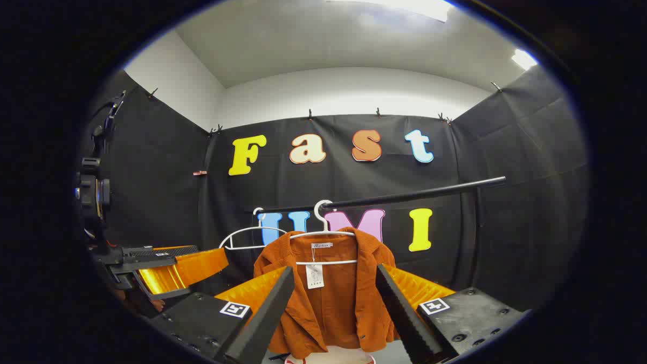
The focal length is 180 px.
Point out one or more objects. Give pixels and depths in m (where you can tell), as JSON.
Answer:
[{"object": "orange corduroy jacket", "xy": [336, 302], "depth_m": 0.384}, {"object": "empty white hanger", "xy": [249, 235]}, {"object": "black rail", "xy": [417, 194], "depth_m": 0.311}]

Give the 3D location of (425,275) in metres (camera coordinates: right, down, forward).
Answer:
(0.621, 0.649, 0.764)

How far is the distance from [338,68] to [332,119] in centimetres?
135.7

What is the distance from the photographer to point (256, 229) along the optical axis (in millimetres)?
953

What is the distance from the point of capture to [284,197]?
99.9cm

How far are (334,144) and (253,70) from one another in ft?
5.816

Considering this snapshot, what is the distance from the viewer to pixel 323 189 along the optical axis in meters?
1.006

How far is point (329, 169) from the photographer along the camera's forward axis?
41.05 inches

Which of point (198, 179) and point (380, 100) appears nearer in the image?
point (198, 179)

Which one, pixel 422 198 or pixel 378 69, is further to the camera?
pixel 378 69

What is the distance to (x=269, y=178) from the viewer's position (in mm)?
1029

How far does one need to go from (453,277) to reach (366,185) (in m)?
0.965

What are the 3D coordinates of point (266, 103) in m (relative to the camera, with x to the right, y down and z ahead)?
(-0.624, -0.971, 1.616)

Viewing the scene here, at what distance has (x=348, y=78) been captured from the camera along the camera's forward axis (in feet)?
5.611

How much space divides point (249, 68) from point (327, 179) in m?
1.994

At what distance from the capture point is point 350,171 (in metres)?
1.034

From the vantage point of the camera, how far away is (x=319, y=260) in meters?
0.429

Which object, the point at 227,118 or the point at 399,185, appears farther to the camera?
the point at 227,118
